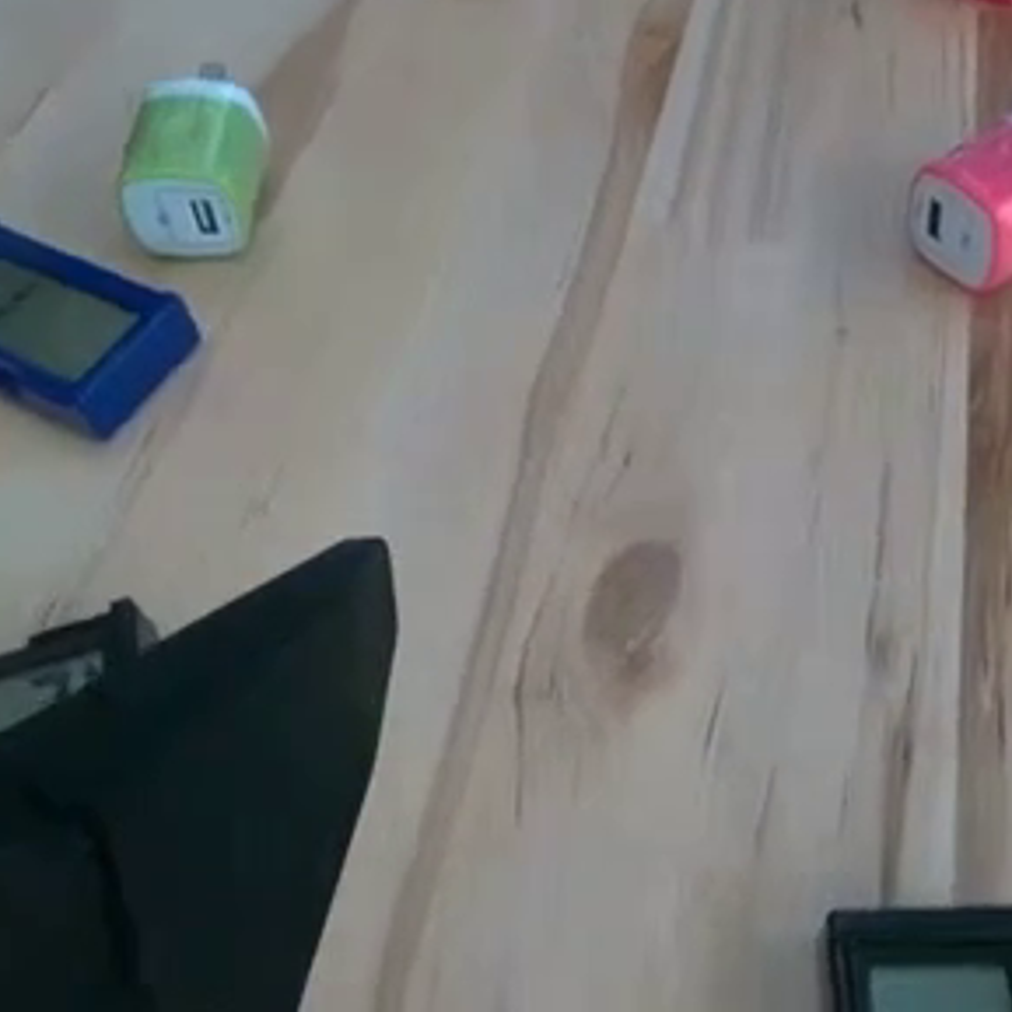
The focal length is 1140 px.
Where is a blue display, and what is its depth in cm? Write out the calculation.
Location: (61, 334)
Endpoints: (8, 396), (66, 257)
Span in the image = √((66 − 8)² + (396 − 257)²) = 151 px
Actual span ≈ 3.6 cm
Distance = focal length × actual span ÷ span in the image = 1140 × 3.6 ÷ 151 = 27.2 cm
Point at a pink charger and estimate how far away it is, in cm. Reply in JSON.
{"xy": [1003, 190], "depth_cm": 26.5}
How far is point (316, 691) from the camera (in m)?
0.09
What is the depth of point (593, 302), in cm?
28.1
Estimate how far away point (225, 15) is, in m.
0.35
